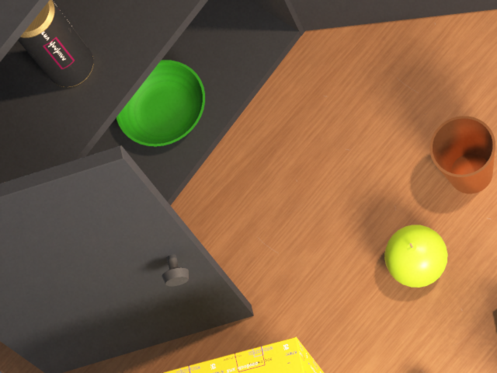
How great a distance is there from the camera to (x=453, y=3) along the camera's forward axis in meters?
1.982

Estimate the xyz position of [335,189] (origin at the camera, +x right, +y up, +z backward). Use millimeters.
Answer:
(102, -4, -1968)

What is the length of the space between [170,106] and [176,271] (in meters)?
0.394

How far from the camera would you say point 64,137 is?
177.8 centimetres

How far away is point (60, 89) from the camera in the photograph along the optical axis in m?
1.799

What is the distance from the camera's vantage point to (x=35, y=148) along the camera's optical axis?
178.1cm

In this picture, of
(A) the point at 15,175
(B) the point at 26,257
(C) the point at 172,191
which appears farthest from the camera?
(C) the point at 172,191

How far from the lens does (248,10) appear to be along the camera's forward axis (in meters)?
2.062

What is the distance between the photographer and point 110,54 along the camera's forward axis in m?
1.800

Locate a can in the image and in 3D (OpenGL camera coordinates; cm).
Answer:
(57, 47), at (-19.6, 14.3, -171.4)

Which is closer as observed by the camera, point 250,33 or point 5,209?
point 5,209

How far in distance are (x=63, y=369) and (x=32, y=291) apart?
268 mm

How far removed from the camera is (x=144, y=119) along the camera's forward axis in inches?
80.27

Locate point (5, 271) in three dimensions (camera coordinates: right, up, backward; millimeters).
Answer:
(-240, -84, -1646)

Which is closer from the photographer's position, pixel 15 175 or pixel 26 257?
pixel 26 257

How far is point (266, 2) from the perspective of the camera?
2020mm

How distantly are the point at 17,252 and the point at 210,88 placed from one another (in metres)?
0.496

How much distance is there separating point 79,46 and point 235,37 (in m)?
0.343
